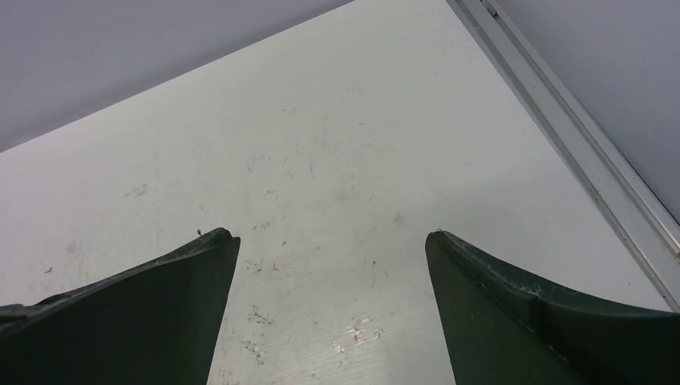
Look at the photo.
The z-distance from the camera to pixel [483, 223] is 0.352 meters.
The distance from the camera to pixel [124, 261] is 0.446 meters.
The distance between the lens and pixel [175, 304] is 0.092 meters.
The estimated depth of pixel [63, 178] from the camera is 0.550 meters.
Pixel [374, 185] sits 0.402 meters from the camera.
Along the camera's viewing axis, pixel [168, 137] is 0.530 meters out.
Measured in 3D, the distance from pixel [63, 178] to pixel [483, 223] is 0.621 meters.
